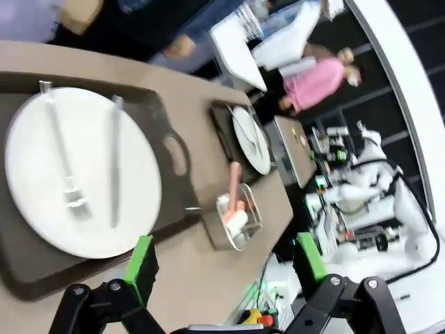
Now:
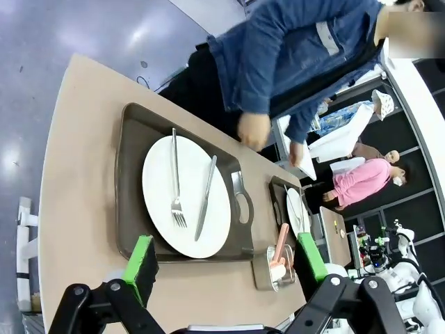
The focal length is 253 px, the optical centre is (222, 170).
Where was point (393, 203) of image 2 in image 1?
[351, 103]
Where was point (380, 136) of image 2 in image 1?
[329, 34]
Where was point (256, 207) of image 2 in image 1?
[196, 144]
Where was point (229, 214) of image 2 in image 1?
[156, 171]
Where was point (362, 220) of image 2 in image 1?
[321, 123]
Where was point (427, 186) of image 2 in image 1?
[384, 84]
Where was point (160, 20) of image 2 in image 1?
out of view
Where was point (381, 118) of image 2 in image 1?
[330, 19]
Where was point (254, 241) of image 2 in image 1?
[199, 191]
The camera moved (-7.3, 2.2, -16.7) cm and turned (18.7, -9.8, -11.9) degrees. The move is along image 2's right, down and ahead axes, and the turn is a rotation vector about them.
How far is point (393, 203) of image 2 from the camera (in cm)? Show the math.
In image 1: (351, 103)
Lens distortion: too large to triangulate
Depth by eye ≈ 352.1 cm
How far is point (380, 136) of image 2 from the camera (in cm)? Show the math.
In image 1: (329, 34)
Lens distortion: too large to triangulate
Depth by eye ≈ 391.2 cm
